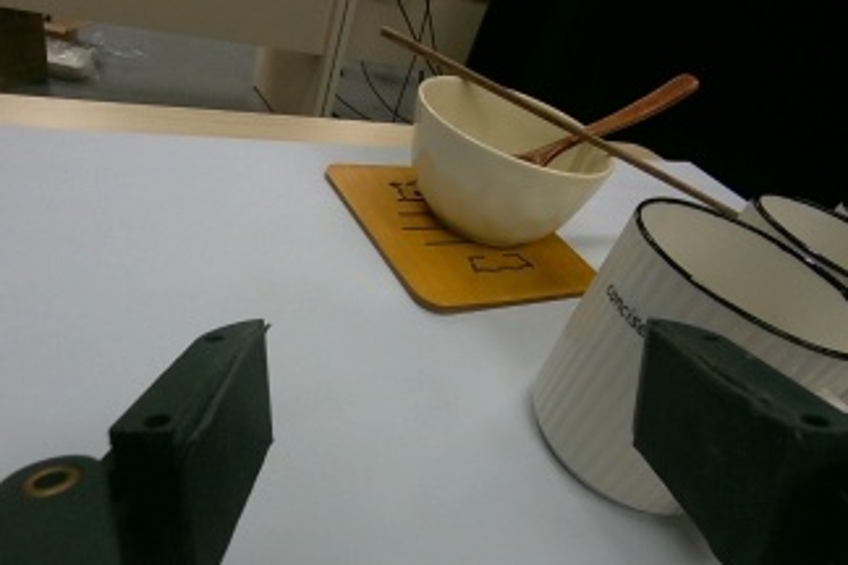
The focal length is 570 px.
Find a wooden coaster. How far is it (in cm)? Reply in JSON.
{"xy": [459, 275], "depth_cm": 30.5}
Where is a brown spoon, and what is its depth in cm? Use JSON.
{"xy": [679, 85], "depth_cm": 35.3}
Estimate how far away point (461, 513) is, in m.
0.197
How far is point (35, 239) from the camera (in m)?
0.236
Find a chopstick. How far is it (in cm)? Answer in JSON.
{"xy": [456, 69], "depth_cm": 34.2}
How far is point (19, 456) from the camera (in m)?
0.166
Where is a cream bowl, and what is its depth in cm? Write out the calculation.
Location: (503, 202)
Endpoints: (413, 132), (575, 213)
Size in pixels = √((575 − 413)² + (213 − 132)²) = 181 px
True size ≈ 9.9 cm
Distance = focal length × true size / size in pixels = 570 × 9.9 / 181 = 31.2 cm
